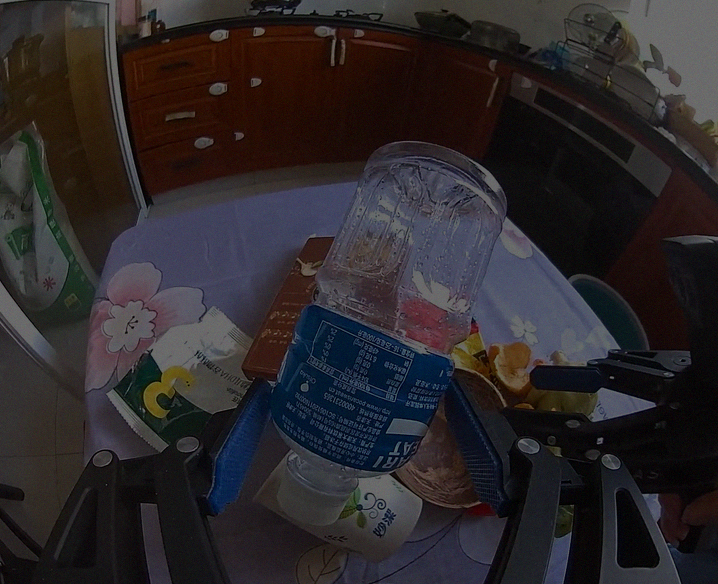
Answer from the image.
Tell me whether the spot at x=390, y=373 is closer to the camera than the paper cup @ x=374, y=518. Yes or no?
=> Yes
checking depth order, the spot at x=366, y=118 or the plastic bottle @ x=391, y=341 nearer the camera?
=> plastic bottle @ x=391, y=341
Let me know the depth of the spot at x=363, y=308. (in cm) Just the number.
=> 9.7
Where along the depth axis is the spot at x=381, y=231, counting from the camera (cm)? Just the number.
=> 10.1
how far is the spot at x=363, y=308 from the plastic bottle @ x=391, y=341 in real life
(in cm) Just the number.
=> 1.4
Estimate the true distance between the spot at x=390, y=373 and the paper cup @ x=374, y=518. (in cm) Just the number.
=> 10.3
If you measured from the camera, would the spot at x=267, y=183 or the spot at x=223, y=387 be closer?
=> spot at x=223, y=387
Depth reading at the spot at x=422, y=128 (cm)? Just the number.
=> 127.8
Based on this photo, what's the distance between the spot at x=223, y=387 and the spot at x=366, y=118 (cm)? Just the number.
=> 135.5
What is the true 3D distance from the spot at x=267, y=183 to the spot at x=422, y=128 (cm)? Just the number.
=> 75.4
